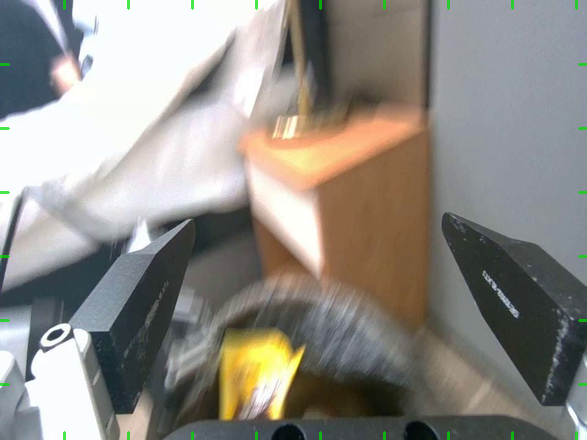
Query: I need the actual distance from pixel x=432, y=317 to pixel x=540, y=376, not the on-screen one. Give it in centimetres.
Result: About 83.0 cm apart.
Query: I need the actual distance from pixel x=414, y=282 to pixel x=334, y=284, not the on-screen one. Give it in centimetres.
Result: Around 27.3 cm.
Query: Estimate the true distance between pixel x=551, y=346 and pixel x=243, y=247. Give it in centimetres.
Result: ~100.3 cm
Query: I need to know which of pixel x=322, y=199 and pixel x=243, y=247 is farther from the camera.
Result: The farther one is pixel x=243, y=247.
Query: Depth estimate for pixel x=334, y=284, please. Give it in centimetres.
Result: It's 59.5 cm away.
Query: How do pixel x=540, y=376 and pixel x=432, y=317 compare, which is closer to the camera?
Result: Closer: pixel x=540, y=376
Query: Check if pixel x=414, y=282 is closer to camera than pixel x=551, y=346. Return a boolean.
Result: False
